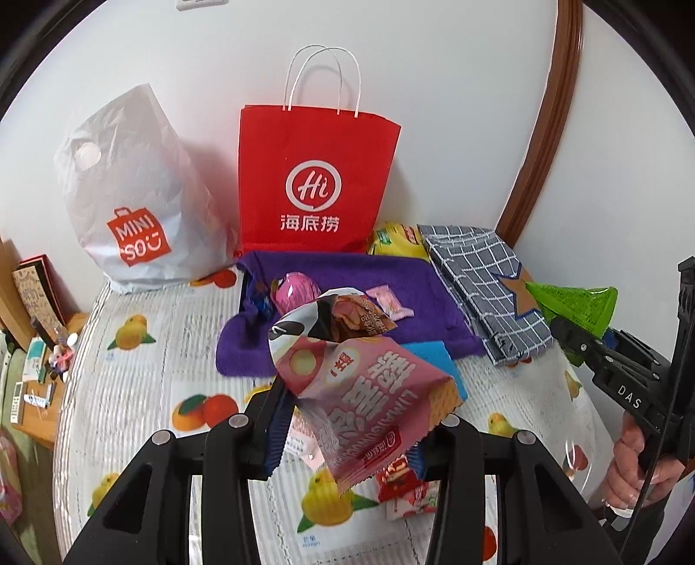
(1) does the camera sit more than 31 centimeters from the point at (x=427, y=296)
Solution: yep
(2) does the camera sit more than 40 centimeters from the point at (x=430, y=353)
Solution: nope
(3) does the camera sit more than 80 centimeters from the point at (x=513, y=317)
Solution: nope
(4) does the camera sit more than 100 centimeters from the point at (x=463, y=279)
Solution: nope
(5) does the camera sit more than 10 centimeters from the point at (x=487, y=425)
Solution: yep
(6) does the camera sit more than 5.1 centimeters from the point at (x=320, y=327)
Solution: yep
